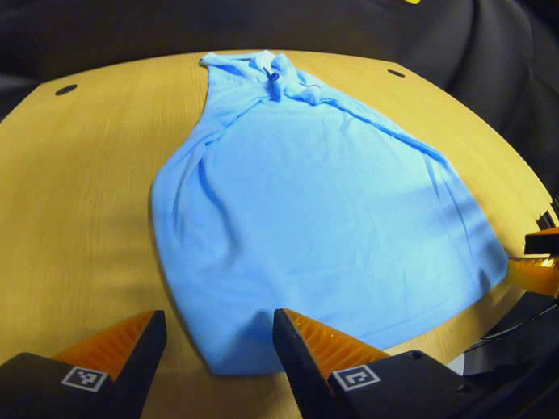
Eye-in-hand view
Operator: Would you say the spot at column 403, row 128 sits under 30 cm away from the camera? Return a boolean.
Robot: False
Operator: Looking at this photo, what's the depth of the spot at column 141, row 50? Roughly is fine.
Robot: 43 cm.
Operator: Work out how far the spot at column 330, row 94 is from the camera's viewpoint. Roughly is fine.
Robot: 35 cm.
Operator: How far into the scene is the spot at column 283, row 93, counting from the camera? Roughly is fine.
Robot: 34 cm.
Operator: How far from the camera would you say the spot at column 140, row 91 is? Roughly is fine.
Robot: 34 cm.
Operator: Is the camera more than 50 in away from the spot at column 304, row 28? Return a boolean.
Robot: False
